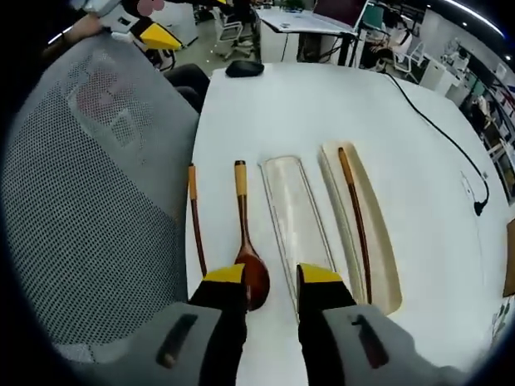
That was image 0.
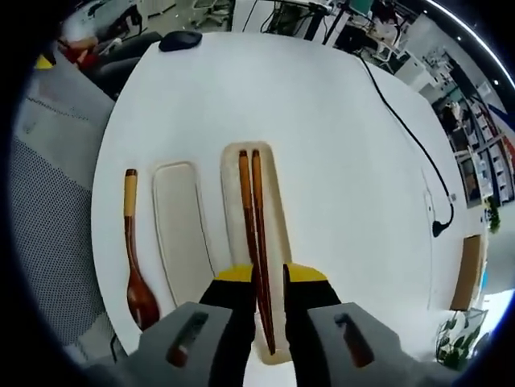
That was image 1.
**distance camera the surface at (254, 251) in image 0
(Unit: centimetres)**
18.4 centimeters.

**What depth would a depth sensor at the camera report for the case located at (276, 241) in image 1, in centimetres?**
16.1 centimeters.

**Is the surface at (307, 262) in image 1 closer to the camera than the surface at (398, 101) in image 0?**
Yes.

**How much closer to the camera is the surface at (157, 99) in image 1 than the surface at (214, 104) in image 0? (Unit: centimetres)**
13.2 centimeters.

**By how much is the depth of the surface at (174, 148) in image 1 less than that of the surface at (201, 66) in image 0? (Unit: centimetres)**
194.4 centimeters.

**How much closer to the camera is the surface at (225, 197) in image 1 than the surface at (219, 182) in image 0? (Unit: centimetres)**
6.5 centimeters.

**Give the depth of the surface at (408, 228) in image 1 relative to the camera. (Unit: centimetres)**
21.6 centimeters.

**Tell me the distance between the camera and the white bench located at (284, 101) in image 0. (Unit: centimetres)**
30.7 centimeters.

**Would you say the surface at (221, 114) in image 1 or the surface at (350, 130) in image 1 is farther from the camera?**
The surface at (350, 130) in image 1.

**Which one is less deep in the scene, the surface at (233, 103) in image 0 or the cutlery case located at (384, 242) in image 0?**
The cutlery case located at (384, 242) in image 0.

